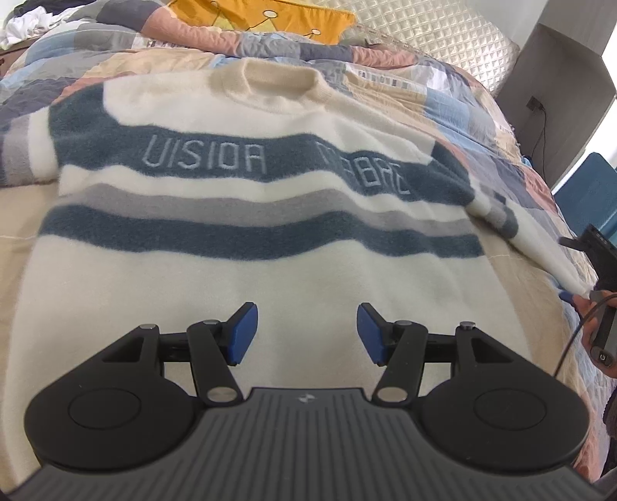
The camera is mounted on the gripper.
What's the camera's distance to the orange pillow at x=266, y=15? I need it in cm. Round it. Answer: About 72 centimeters from the camera.
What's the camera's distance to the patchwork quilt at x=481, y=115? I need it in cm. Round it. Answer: About 77 centimeters from the camera.
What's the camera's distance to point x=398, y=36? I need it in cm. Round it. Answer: About 96 centimeters from the camera.
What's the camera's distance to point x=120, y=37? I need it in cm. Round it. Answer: About 43 centimeters from the camera.
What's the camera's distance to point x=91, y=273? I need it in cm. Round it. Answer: About 15 centimeters from the camera.
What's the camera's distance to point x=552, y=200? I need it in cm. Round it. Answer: About 75 centimeters from the camera.
